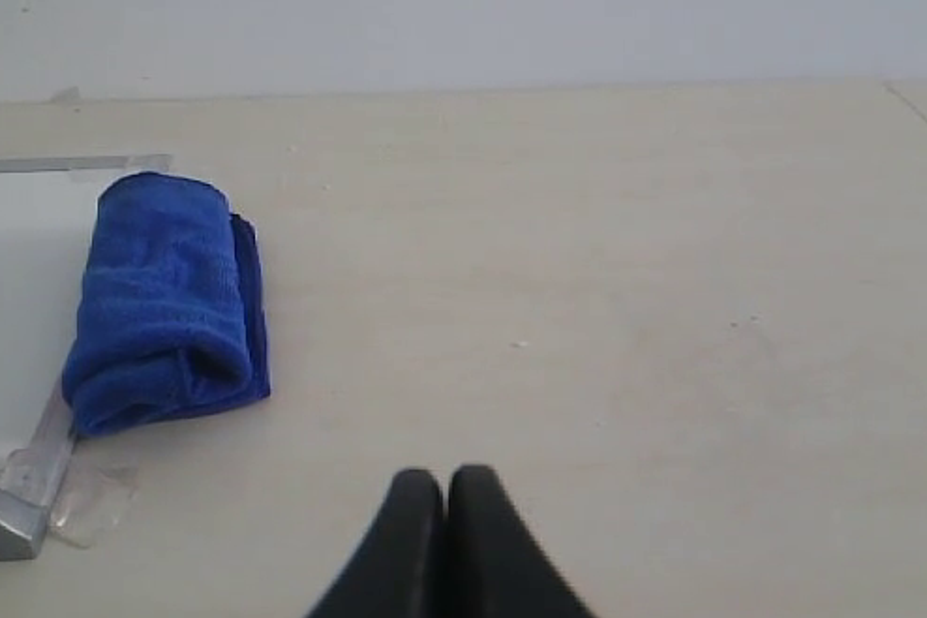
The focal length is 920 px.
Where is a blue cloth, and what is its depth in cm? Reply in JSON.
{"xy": [173, 325], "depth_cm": 38.5}
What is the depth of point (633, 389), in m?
0.41
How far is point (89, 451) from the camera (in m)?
0.38
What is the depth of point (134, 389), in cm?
37.4
